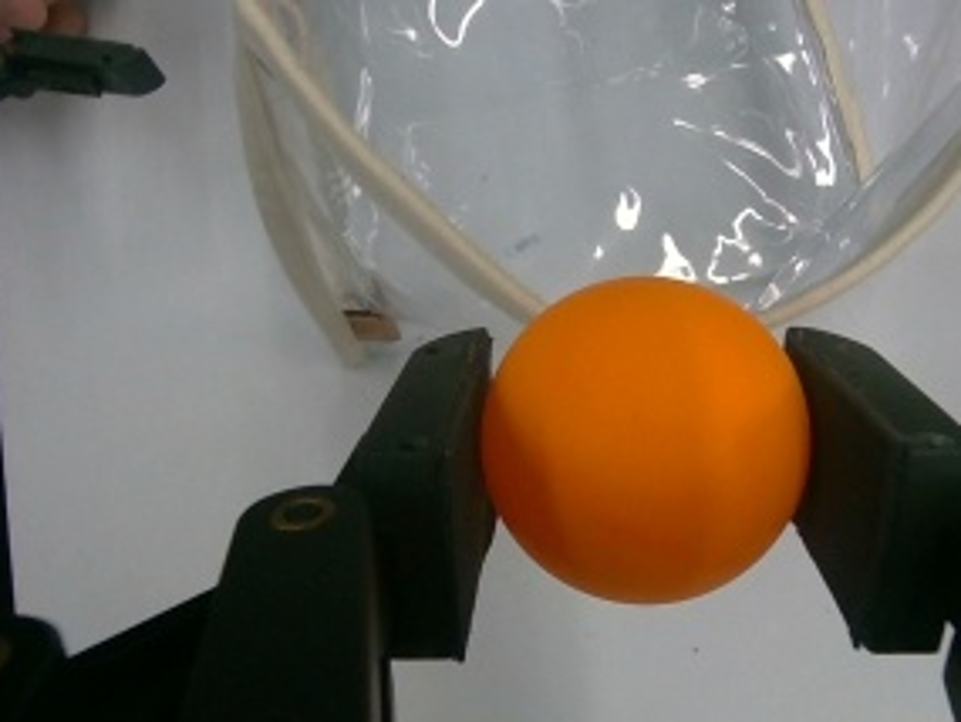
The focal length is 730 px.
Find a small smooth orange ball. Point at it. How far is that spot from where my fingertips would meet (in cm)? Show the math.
Where the fingertips would meet: at (642, 461), depth ≈ 11.2 cm
Small smooth orange ball: at (645, 440), depth ≈ 8.7 cm
Ahead = object depth - fingertip depth = 8.7 - 11.2 = -2.5 cm
Right of the fingertips ≈ -0.2 cm
Down from the fingertips ≈ -0.4 cm
Distance = √(ahead² + right² + down²) = √((-2.5)² + (-0.2)² + (-0.4)²) = 2.5 cm
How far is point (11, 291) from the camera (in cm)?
33.2
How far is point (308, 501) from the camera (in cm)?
7.6
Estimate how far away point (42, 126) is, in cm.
34.0
